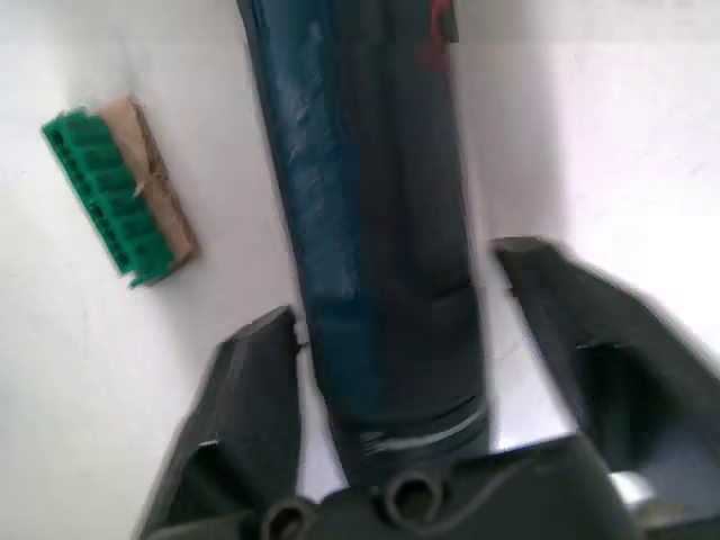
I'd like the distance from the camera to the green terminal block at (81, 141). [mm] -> The green terminal block at (81, 141) sits about 108 mm away.
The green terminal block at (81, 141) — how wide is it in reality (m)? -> About 0.014 m across.
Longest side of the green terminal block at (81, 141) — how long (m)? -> I make the green terminal block at (81, 141) about 0.046 m.
